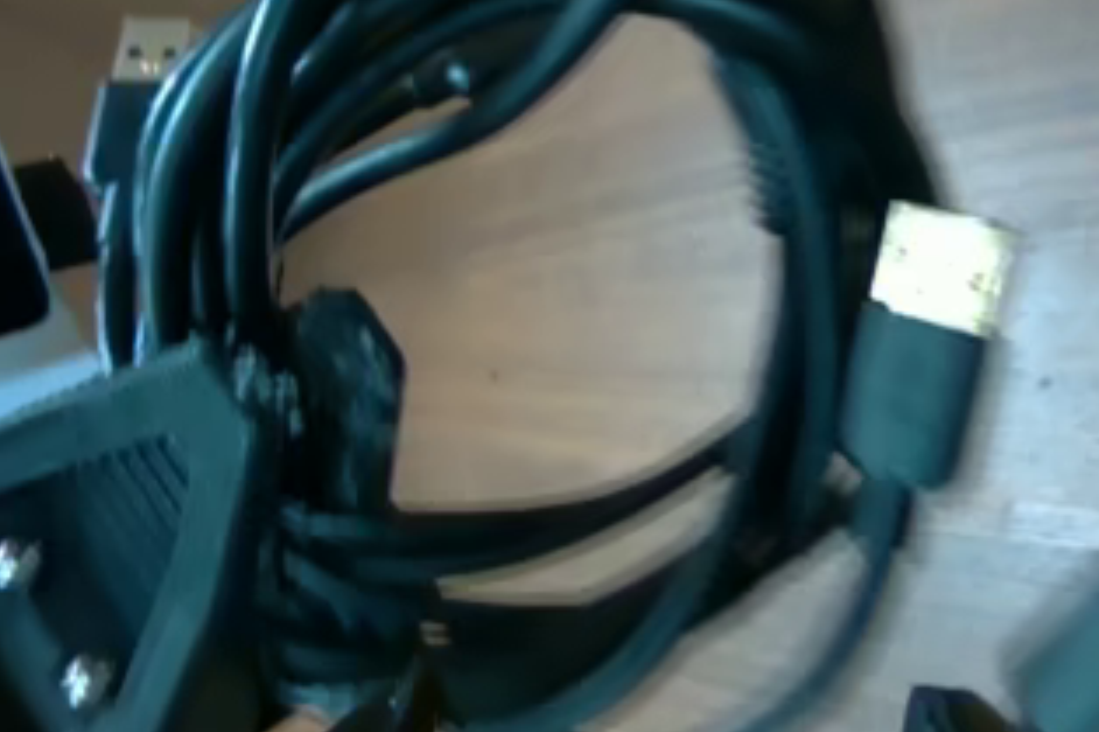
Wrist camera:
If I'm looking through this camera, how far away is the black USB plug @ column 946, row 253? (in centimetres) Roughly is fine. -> 14 centimetres
